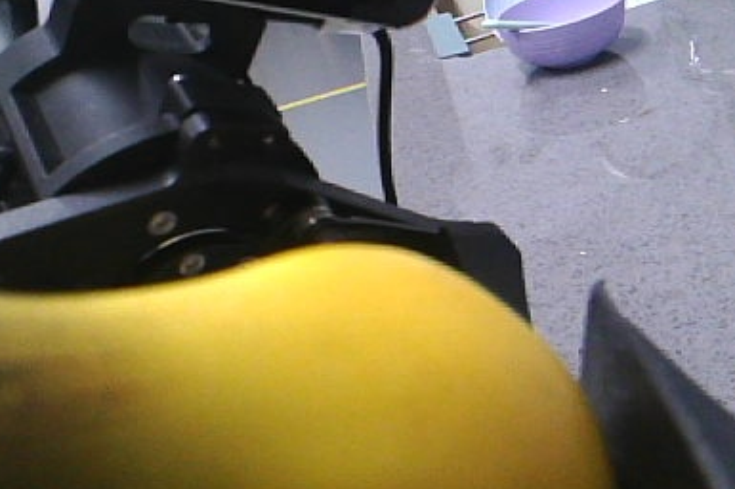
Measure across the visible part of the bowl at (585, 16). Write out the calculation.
True size ≈ 12.2 cm
Edge pixels: (502, 40), (624, 15)
Apparent size = √((624 - 502)² + (40 - 15)²) = 125 px
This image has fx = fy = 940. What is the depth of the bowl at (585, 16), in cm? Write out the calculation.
Depth = focal length · true size / apparent size = 940 · 12.2 / 125 = 91.7 cm
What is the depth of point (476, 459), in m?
0.071
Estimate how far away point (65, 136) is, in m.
0.195
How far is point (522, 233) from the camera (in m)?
0.661
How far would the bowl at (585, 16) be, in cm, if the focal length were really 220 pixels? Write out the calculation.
Depth = focal length · true size / apparent size = 220 · 12.2 / 125 = 21.5 cm
